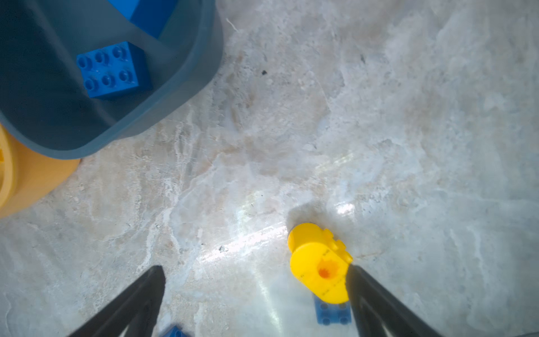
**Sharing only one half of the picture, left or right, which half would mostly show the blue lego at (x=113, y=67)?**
left

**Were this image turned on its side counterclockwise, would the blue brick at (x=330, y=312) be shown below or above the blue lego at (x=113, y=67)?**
above

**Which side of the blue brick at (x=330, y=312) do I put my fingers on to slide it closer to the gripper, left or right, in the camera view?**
right

